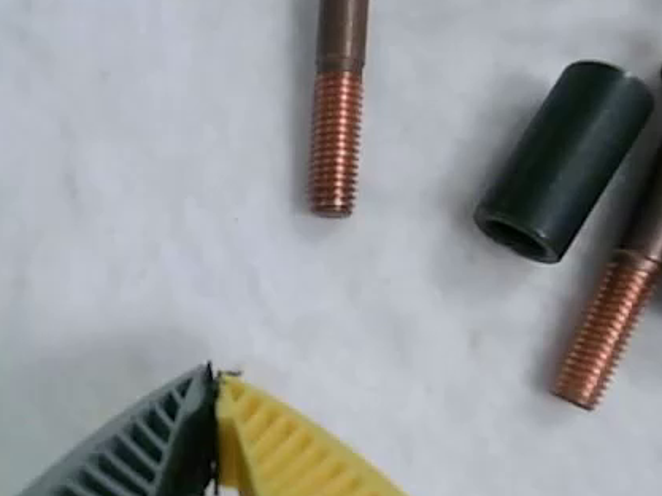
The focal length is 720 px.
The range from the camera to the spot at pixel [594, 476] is 14.0 centimetres.
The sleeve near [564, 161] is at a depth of 13.5 centimetres.
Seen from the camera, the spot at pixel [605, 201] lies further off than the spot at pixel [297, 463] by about 4.8 centimetres.
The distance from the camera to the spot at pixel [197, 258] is 14.3 centimetres.
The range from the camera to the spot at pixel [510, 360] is 14.3 centimetres.
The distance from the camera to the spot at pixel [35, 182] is 14.5 centimetres.
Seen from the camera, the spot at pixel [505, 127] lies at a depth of 15.0 centimetres.
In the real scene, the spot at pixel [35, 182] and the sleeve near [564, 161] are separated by 10.3 centimetres, point to point.
